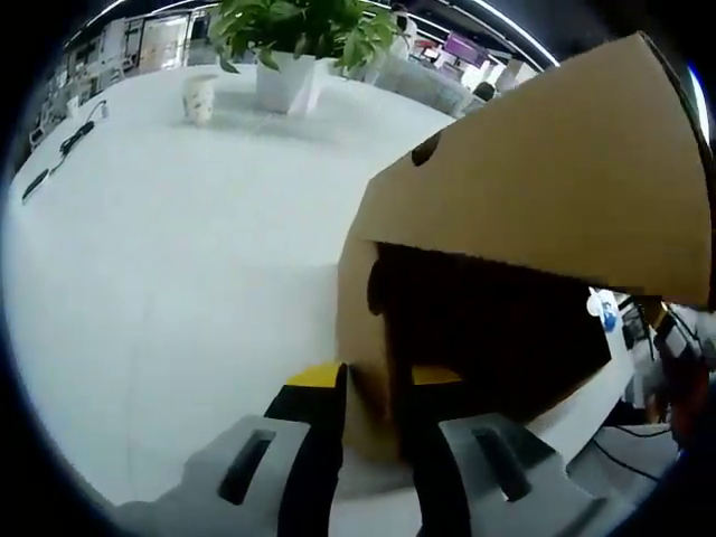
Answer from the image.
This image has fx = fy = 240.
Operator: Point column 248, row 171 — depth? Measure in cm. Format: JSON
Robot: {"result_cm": 24.9}
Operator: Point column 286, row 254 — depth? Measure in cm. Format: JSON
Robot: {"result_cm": 20.1}
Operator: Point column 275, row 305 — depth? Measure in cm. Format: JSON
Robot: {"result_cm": 17.0}
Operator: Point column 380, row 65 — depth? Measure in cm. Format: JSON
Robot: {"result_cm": 81.7}
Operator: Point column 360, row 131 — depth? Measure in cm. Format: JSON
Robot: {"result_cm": 41.6}
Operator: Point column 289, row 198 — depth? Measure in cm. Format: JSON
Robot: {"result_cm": 24.3}
